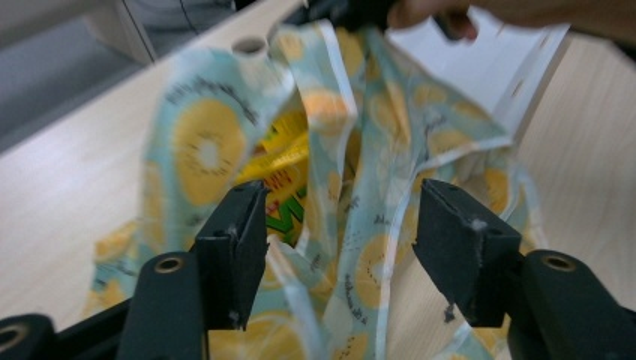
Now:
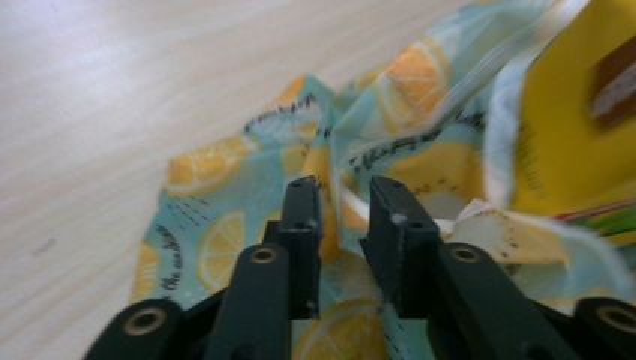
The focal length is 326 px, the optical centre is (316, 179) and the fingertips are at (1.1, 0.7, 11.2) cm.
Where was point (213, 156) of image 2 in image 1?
[119, 236]
